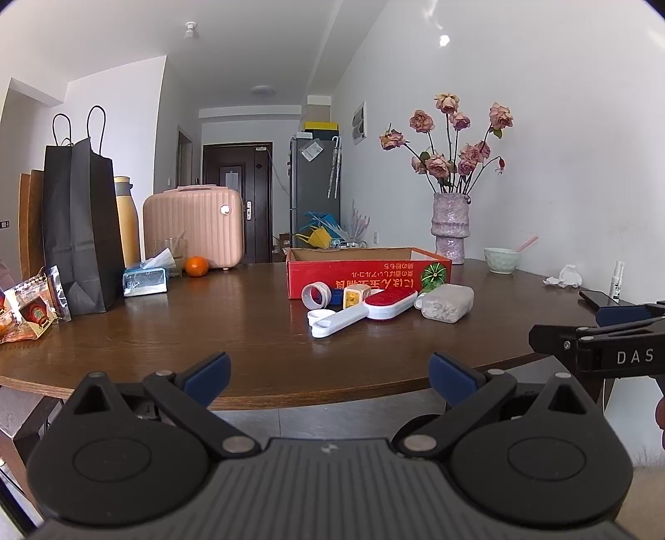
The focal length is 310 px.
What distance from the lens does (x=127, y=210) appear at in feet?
2.62

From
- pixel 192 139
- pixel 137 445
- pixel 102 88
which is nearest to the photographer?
pixel 137 445

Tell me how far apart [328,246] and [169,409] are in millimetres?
2968

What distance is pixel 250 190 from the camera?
16.353 feet

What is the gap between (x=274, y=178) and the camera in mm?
5006

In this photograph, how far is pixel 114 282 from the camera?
21.74 inches

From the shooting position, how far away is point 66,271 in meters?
0.43

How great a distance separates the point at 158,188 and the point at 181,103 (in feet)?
4.58

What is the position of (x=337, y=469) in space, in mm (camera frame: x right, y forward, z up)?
(1, 51, -37)

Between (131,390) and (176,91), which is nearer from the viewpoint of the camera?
(131,390)

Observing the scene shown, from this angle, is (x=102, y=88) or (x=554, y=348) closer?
(x=554, y=348)

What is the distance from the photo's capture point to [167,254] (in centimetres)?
63.4

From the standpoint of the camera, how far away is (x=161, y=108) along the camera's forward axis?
2563 mm

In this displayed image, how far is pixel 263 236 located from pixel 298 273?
477.8 centimetres

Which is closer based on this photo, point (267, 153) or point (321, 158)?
point (321, 158)

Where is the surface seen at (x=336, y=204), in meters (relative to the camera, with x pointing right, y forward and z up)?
(0.064, 3.552, 0.853)

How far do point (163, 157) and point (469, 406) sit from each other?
3.64 m

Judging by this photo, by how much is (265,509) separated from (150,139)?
3380mm

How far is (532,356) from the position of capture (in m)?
0.32

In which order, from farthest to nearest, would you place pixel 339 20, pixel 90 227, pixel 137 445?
pixel 339 20
pixel 90 227
pixel 137 445

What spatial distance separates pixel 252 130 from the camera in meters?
4.74

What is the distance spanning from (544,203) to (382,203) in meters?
1.55

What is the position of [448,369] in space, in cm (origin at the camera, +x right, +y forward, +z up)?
(4.8, 11.6, -3.7)
